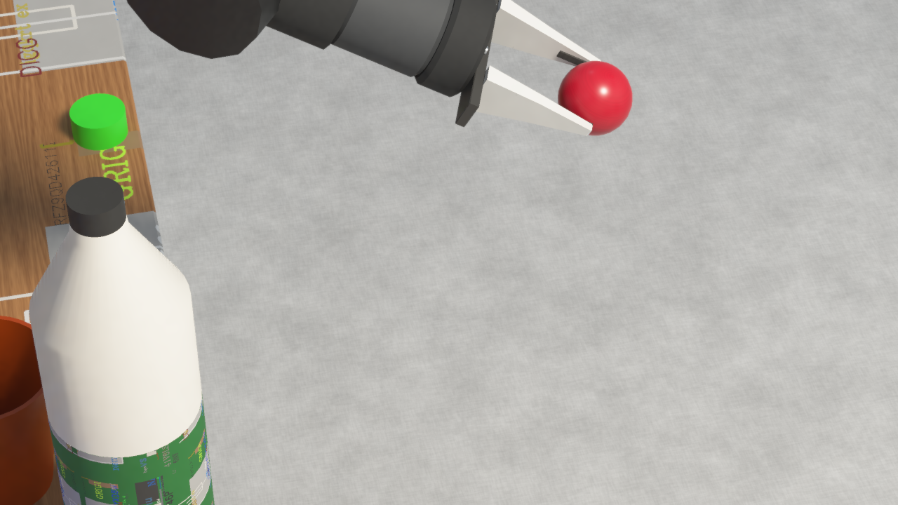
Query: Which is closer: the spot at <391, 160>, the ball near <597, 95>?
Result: ball near <597, 95>
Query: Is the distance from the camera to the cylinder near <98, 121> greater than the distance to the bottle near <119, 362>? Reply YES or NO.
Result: YES.
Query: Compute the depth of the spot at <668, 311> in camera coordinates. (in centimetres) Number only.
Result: 254
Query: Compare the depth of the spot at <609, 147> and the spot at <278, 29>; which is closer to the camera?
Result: spot at <278, 29>
